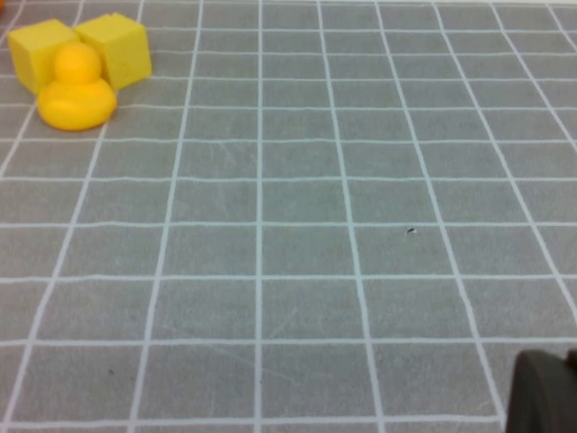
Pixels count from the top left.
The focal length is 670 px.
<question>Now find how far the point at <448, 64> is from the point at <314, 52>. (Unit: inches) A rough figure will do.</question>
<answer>approx. 4 in</answer>
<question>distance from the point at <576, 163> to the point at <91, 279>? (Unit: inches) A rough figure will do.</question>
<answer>approx. 12 in</answer>
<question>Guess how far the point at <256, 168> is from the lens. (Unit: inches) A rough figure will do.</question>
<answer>approx. 16 in</answer>
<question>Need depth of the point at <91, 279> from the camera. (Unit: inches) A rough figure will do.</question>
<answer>approx. 13 in</answer>
